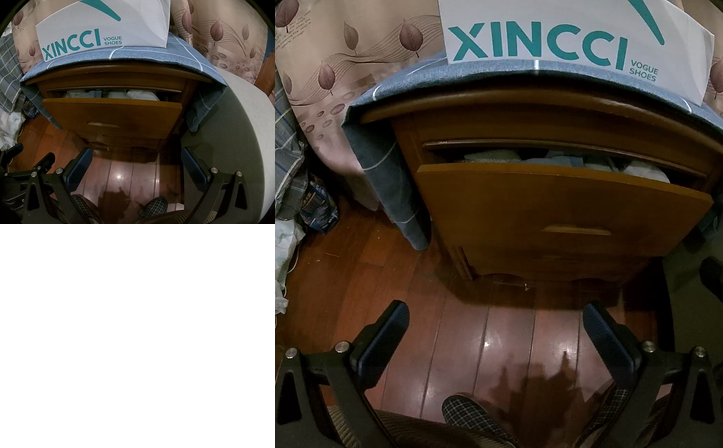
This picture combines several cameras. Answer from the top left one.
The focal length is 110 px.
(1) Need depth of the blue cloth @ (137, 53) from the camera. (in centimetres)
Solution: around 11.9 centimetres
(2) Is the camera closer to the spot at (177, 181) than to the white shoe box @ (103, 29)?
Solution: no
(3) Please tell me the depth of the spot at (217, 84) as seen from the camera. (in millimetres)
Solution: around 133 millimetres
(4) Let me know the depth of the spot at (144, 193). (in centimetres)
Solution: around 39.4 centimetres
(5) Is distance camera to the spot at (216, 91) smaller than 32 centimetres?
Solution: yes
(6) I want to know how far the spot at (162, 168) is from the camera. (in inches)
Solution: around 18.3 inches
